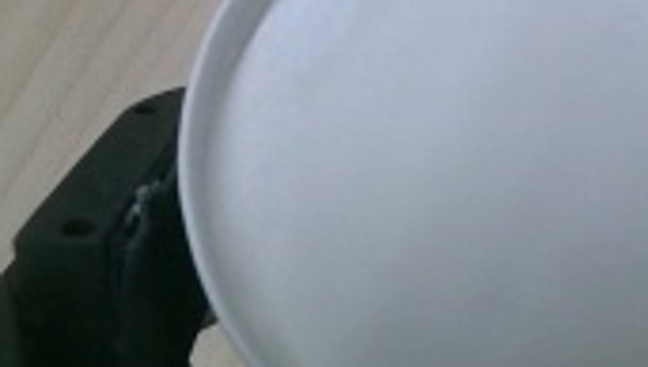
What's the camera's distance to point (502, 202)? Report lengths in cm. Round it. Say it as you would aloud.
Seven centimetres

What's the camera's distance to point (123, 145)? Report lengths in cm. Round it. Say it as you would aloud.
Nine centimetres

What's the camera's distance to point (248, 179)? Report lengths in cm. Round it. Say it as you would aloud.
Eight centimetres

